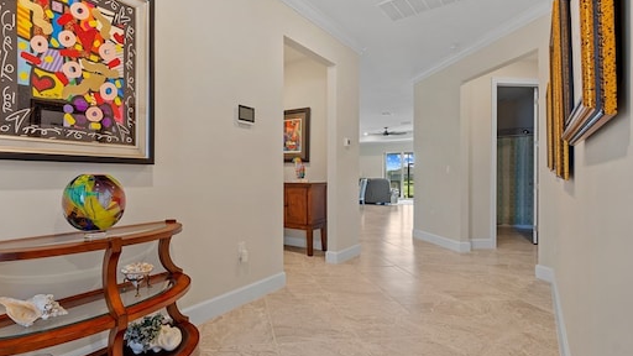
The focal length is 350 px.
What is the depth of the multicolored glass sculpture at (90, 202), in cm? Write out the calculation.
Endpoints: (61, 202), (125, 202)
Real span ~ 26.2 cm
Span in the image = 125 - 61 = 64 px
Depth = focal length * real span / span in the image = 350 * 26.2 / 64 = 143.3 cm
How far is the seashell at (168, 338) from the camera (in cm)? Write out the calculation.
Endpoints: (152, 342), (181, 342)
Real span ~ 14.3 cm
Span in the image = 181 - 152 = 29 px
Depth = focal length * real span / span in the image = 350 * 14.3 / 29 = 172.6 cm
